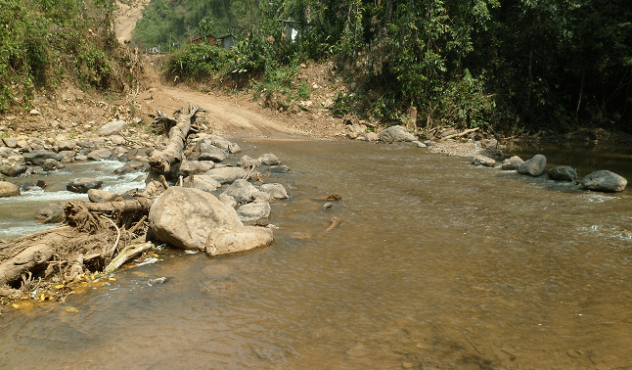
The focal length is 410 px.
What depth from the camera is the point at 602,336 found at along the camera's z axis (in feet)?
11.4

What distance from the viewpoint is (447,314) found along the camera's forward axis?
3797 mm

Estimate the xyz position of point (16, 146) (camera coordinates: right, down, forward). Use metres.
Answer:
(-8.14, -1.05, 11.11)

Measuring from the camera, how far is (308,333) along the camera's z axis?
137 inches

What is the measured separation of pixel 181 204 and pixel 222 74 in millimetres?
20468

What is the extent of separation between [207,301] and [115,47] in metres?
17.3

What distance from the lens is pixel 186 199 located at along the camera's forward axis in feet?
17.5

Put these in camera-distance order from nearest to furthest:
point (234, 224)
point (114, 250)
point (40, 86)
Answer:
point (114, 250) < point (234, 224) < point (40, 86)

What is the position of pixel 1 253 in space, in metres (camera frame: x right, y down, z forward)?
(-3.12, 0.67, 4.06)

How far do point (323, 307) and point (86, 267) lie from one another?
2665mm

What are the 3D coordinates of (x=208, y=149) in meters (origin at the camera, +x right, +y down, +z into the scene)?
(-3.04, -1.01, 11.60)

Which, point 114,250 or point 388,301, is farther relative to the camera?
point 114,250

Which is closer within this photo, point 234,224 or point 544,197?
point 234,224

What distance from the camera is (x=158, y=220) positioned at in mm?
5094

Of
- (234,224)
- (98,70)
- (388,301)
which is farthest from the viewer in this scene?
(98,70)

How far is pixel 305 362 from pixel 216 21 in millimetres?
57974

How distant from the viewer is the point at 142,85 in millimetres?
19094

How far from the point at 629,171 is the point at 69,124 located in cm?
1680

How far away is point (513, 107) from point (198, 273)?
17924 millimetres

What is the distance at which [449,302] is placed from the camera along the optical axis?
4020 millimetres

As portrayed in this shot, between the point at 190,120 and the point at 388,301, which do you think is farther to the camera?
the point at 190,120

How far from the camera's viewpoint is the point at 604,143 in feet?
57.4

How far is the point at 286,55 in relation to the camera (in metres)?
24.1
